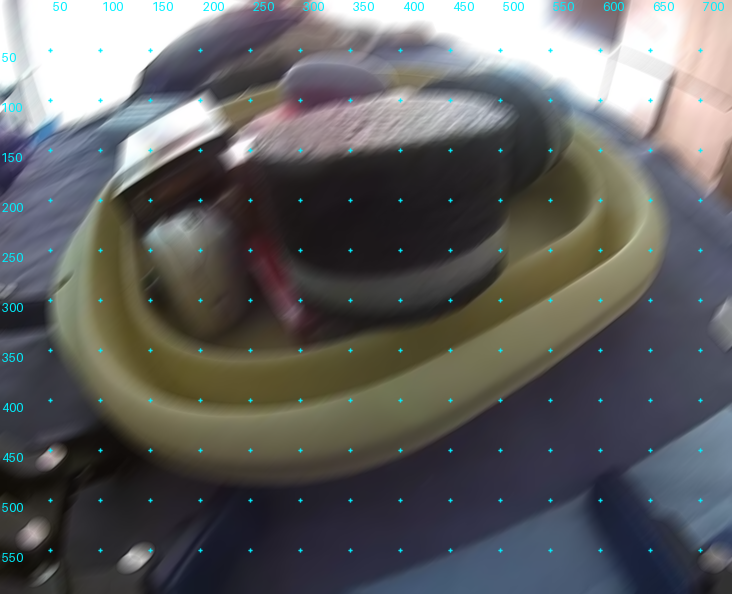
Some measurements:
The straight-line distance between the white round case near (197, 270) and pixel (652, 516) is 13.2 centimeters.
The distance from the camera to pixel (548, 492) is 9.0 centimeters.
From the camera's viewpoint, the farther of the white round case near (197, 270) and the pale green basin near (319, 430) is the white round case.
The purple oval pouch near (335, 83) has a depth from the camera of 15.4 centimeters.
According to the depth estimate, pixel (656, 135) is 129.8 centimeters from the camera.
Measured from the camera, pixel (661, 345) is 12.0 centimeters away.
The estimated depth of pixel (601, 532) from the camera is 7.8 centimeters.
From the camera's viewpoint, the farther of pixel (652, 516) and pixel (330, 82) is pixel (330, 82).
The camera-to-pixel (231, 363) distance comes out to 9.1 centimeters.
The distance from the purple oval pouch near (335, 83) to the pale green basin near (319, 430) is 14.3 centimeters.
